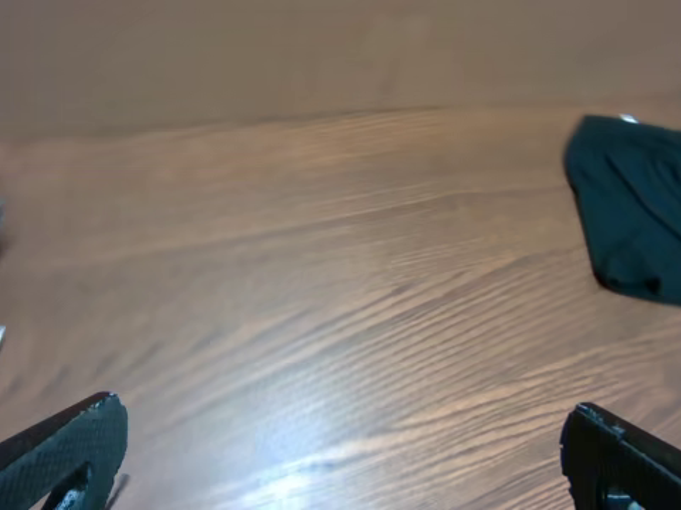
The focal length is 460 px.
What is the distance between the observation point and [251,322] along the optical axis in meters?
0.400

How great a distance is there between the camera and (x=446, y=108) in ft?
2.148

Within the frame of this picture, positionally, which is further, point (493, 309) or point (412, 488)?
point (493, 309)

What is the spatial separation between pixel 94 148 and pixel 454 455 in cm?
45.0

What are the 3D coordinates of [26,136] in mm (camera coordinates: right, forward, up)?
(-311, 458, 117)

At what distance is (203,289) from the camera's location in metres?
0.408

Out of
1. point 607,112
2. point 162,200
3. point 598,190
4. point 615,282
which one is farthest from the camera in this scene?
point 607,112

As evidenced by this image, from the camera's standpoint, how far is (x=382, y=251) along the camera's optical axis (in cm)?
47.8

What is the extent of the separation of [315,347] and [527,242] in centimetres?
29.1

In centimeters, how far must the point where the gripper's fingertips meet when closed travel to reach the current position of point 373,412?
30.0

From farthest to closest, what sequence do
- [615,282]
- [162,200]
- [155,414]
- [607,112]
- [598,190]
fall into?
[607,112], [598,190], [615,282], [162,200], [155,414]

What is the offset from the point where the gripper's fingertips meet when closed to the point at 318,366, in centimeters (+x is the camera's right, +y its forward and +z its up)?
(-1.9, 29.6, -6.0)

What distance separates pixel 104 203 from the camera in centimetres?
43.6

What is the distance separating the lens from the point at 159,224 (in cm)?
43.7

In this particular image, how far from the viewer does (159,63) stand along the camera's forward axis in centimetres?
44.0

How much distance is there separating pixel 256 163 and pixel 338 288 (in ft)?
0.574

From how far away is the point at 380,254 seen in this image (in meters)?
0.476

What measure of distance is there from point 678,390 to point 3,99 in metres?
0.709

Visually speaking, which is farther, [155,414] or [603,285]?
[603,285]

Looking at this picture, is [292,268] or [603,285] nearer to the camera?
[292,268]

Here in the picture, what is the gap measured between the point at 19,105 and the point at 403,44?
1.304 feet

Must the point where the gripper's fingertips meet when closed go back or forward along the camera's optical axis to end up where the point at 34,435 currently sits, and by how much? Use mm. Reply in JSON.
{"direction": "back", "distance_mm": 23}

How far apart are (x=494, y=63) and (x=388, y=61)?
0.544 ft

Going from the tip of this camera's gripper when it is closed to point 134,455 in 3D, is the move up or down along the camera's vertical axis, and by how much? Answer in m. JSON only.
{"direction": "down", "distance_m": 0.107}

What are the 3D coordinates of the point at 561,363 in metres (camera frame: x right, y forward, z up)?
(0.217, 0.448, -0.107)

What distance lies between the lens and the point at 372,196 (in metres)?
0.521

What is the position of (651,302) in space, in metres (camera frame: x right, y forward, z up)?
(0.362, 0.525, -0.055)
